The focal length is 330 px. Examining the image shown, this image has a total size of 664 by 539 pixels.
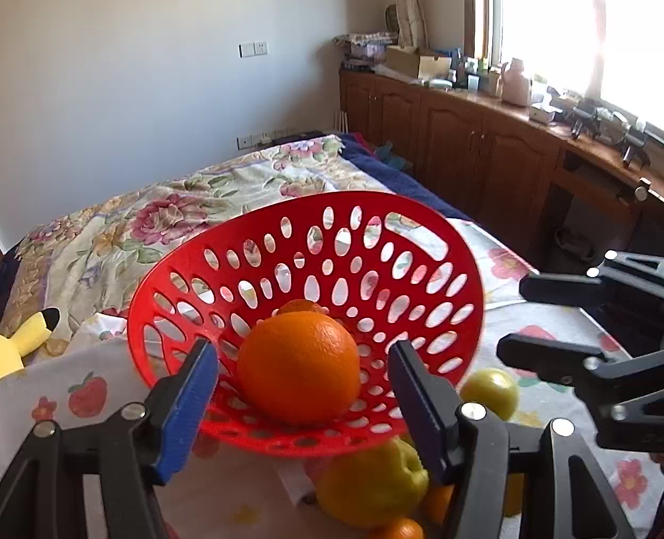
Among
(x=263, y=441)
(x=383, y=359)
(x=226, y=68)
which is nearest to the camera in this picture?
(x=263, y=441)

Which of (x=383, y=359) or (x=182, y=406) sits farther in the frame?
(x=383, y=359)

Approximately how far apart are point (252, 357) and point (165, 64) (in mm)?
1866

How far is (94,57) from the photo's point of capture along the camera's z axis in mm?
1108

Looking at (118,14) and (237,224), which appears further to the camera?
(118,14)

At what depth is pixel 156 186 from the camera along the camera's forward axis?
1.079m

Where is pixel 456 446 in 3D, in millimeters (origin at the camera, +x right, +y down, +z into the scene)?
(33, 45, 70)

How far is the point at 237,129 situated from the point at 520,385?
2.012 m

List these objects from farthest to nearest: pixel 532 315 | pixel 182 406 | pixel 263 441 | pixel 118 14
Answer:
pixel 118 14
pixel 532 315
pixel 263 441
pixel 182 406

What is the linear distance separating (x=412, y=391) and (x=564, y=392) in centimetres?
25.6

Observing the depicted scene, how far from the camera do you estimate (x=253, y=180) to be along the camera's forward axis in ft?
3.686

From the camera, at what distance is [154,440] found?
6.3cm

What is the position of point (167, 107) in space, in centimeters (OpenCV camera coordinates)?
(-92.3, -92.7, 153.0)

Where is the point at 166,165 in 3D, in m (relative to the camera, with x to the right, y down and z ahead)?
(-0.996, -0.633, 1.729)

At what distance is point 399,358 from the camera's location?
109 millimetres

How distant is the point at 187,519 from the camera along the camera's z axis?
16.4 centimetres

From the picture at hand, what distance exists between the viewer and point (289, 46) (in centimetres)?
166.1

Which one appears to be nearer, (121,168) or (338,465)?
(338,465)

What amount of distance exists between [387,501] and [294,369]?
0.323ft

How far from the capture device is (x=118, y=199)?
1.051 meters

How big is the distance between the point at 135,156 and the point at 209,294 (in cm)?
181.2

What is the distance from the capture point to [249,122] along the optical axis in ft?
6.095

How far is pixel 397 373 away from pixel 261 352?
0.112 metres
